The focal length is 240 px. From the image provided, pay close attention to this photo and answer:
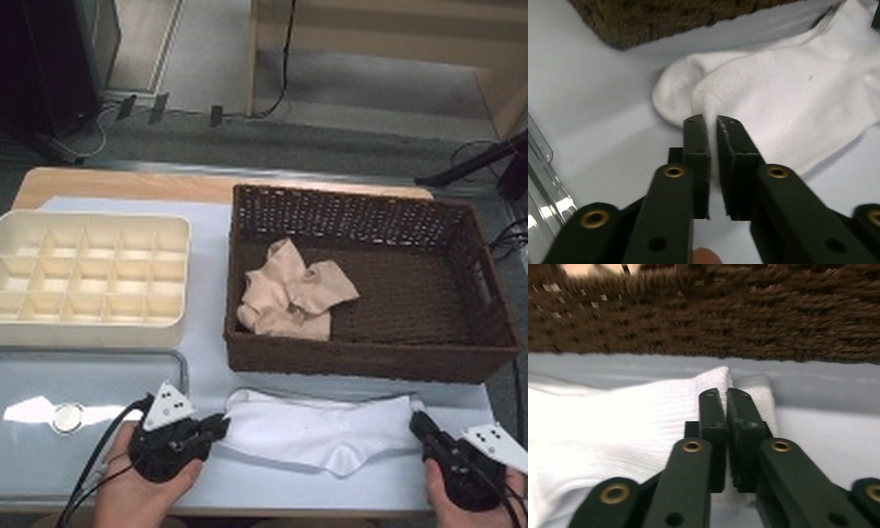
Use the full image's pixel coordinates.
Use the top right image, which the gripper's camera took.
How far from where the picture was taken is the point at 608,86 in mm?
130

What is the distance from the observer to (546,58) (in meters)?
0.125

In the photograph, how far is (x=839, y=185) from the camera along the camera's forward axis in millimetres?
152

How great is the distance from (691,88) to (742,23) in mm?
112

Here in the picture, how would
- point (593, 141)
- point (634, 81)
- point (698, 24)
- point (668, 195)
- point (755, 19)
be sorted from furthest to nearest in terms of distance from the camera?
point (755, 19) > point (698, 24) > point (634, 81) > point (593, 141) > point (668, 195)

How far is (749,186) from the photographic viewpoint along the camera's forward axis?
80mm

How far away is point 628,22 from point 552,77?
52 millimetres

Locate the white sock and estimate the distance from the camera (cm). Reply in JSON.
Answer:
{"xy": [793, 99], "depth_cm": 17.0}

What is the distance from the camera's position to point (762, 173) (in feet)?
0.238

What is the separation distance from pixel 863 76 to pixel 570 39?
0.223 m

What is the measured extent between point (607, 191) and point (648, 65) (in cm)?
8.3

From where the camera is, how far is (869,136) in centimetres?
18.8

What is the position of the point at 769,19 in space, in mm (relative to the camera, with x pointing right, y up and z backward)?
(61, 105, -228)

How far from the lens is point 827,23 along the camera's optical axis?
232mm

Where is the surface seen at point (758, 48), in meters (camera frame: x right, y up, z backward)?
(0.041, 0.064, -0.187)

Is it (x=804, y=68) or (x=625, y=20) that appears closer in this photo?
(x=625, y=20)

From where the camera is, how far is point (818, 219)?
0.055 metres

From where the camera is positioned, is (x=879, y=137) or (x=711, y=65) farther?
(x=879, y=137)
